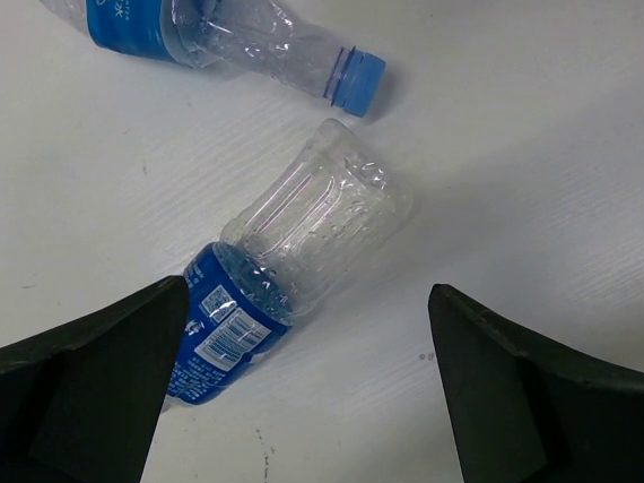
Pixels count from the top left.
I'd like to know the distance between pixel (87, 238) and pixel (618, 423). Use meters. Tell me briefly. The segment joining pixel (87, 238) and pixel (618, 423) has a length of 0.302 metres.
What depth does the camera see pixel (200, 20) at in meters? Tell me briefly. Seen from the camera, pixel (200, 20) lies at a depth of 0.229 metres.
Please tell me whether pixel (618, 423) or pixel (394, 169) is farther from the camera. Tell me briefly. Comparing pixel (618, 423) with pixel (394, 169), the object at greater depth is pixel (394, 169).
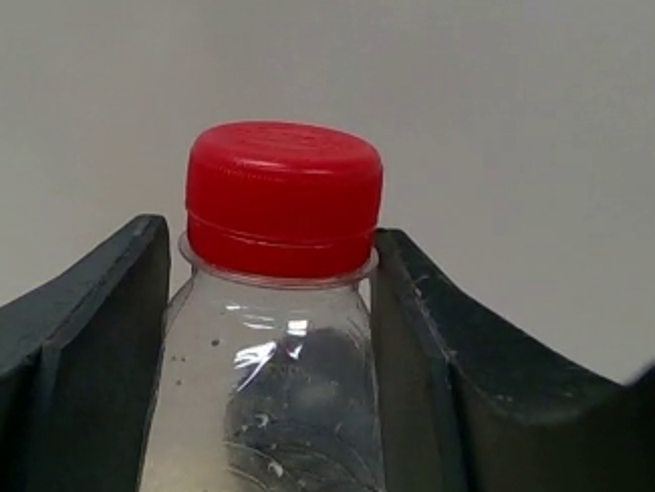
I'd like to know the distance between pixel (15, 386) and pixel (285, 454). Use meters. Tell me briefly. The segment joining pixel (15, 386) and pixel (285, 454) has a length of 0.080 metres.
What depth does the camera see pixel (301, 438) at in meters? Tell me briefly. Seen from the camera, pixel (301, 438) lies at a depth of 0.148 metres.
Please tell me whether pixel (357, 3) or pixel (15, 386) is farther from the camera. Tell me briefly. Comparing pixel (357, 3) with pixel (15, 386), the object at greater depth is pixel (357, 3).
